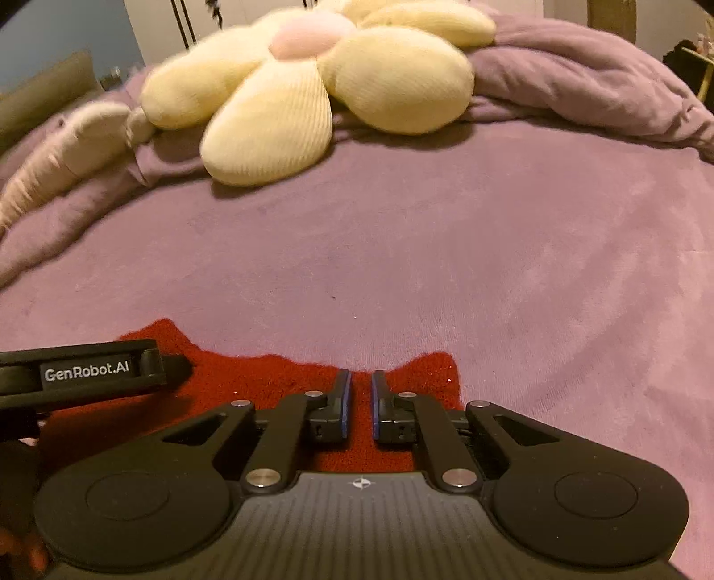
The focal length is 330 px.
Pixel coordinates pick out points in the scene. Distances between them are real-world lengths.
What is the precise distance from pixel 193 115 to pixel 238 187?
0.14 meters

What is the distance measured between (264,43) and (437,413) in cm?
54.9

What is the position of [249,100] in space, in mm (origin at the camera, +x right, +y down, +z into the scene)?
(-132, -239, 327)

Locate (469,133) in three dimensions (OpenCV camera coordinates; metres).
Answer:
(0.127, -0.198, 0.339)

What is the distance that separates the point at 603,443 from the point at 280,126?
15.29 inches

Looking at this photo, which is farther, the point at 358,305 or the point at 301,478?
the point at 358,305

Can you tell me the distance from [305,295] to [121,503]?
18.6cm

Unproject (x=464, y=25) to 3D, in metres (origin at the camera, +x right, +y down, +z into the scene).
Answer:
(0.133, -0.356, 0.301)

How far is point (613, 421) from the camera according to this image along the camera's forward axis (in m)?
0.12

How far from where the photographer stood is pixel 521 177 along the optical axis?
268 mm

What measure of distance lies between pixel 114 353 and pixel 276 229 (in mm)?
185

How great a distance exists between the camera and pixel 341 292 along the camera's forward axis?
0.712 feet

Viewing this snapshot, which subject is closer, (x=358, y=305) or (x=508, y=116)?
(x=358, y=305)

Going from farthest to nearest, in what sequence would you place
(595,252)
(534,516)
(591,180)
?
(591,180) > (595,252) > (534,516)

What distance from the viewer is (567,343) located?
0.16 meters

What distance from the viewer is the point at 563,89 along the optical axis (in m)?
0.29

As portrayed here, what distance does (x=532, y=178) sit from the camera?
0.26 m

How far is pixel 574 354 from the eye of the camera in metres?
0.15

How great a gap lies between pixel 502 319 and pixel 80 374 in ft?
0.71

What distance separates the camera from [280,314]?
0.21m

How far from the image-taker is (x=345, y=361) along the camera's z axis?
18.1cm

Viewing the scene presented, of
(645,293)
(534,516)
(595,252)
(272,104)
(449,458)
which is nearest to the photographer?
(534,516)
